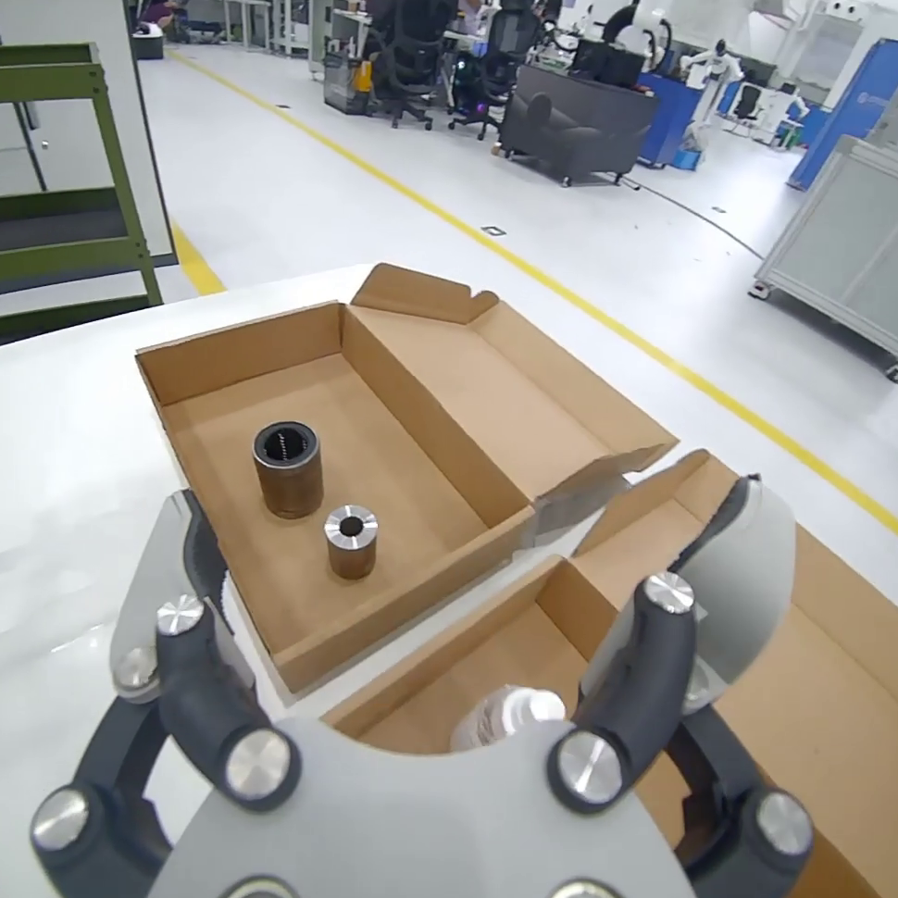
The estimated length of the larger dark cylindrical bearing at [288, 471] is 0.08 meters.
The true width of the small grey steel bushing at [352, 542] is 0.03 meters.
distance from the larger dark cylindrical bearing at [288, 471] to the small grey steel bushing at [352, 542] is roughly 0.07 meters
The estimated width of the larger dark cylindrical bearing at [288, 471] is 0.05 meters.
